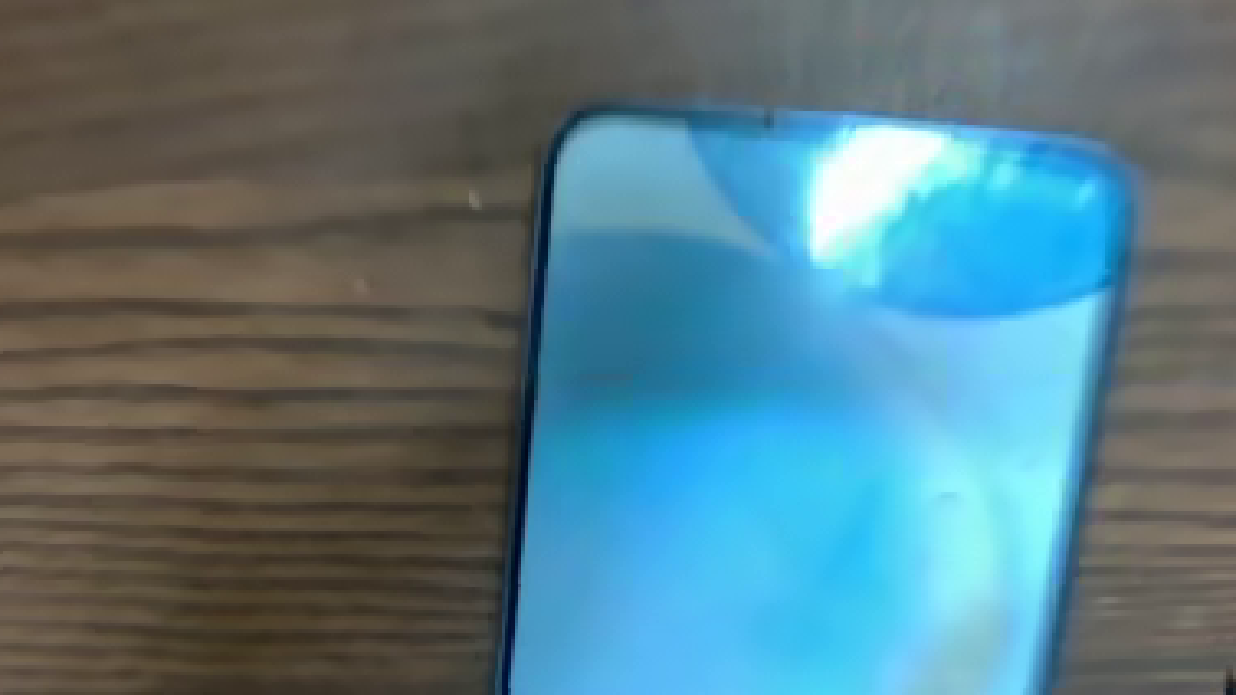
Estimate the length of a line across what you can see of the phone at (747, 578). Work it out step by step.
True size ≈ 7.6 cm
Edge pixels: (511, 559), (1063, 605)
Apparent size = √((1063 − 511)² + (605 − 559)²) = 554 px
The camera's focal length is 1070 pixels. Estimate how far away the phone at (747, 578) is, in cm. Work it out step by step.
Distance = focal length × true size / apparent size = 1070 × 7.6 / 554 = 14.7 cm
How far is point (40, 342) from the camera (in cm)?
15.0
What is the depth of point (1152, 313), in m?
0.141
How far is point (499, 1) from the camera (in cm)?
13.9
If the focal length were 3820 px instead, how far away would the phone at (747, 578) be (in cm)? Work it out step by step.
Distance = focal length × true size / apparent size = 3820 × 7.6 / 554 = 52.4 cm
